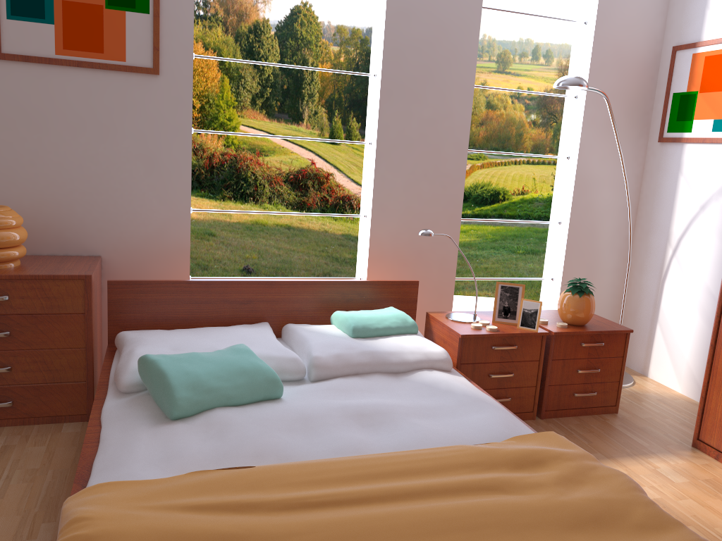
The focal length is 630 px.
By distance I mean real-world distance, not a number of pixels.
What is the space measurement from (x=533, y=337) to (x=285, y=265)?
2.85 metres

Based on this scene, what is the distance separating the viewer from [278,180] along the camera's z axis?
511 cm

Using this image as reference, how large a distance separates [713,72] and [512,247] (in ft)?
8.07

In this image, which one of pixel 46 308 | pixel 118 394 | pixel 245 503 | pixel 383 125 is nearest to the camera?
pixel 245 503

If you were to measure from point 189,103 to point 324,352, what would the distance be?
1309 mm

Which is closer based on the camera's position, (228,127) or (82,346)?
(82,346)

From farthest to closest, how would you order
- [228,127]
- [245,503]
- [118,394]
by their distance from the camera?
[228,127] > [118,394] > [245,503]

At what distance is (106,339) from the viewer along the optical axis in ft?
9.62

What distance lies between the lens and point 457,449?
71.3 inches

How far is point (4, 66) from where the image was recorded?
102 inches

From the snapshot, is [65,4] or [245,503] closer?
[245,503]

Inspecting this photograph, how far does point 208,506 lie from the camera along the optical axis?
4.78ft

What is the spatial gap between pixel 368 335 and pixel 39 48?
1827mm

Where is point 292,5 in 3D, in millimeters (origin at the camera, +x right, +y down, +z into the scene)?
(-535, -2061, 4867)

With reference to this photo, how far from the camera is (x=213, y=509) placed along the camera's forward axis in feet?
4.76

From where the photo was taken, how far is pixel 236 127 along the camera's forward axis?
492 centimetres

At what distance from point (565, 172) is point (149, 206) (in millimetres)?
2286

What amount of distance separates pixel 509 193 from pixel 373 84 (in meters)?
2.52

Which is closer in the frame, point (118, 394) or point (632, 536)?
point (632, 536)

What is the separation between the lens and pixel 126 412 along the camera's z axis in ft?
6.48

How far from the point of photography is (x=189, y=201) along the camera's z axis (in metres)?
2.92

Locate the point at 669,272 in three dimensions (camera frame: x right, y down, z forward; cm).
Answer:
(171, 1, 346)

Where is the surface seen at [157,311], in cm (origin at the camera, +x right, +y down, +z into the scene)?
(-89, 18, 273)
